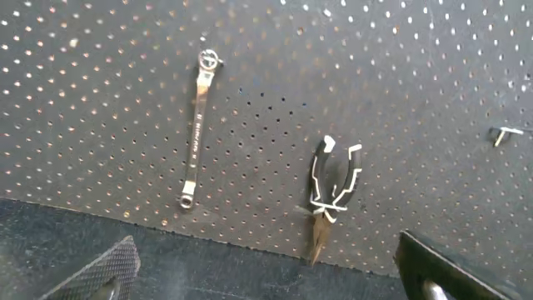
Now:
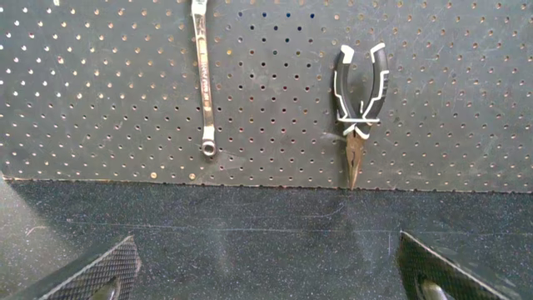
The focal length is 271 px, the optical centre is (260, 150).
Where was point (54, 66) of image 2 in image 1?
[54, 97]
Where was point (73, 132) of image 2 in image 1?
[55, 160]
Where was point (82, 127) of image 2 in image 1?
[66, 156]
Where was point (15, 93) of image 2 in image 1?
[6, 114]
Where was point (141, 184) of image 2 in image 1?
[111, 221]
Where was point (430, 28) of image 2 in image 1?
[402, 137]
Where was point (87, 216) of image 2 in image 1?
[48, 250]
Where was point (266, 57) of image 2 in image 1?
[256, 131]
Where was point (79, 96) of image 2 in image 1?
[71, 128]
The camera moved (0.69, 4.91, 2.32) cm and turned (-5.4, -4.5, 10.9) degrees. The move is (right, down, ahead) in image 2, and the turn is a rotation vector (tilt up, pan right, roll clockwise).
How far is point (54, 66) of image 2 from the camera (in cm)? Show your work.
Same point in image 1: (54, 97)
Lens distortion: small
Corrected for the turn = (54, 97) rotated by (5.4, 4.5, -10.9) degrees = (75, 111)
Disparity in y = 111 - 66 = 45 px
Pixels from centre = 111 - 150 = -39 px
Depth = (focal length * move down - pixels from centre * move ahead) / disparity = (271 * 4.91 - (-39) * 2.32) / 45 = (1330.61 - (-90.48)) / 45 = 1421.09 / 45 = 31.6 cm
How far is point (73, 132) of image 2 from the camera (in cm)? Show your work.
Same point in image 1: (55, 160)
Lens distortion: small
Corrected for the turn = (55, 160) rotated by (5.4, 4.5, -10.9) degrees = (90, 169)
Disparity in y = 169 - 132 = 37 px
Pixels from centre = 169 - 150 = 19 px
Depth = (focal length * move down - pixels from centre * move ahead) / disparity = (271 * 4.91 - 19 * 2.32) / 37 = (1330.61 - 44.08) / 37 = 1286.53 / 37 = 34.8 cm
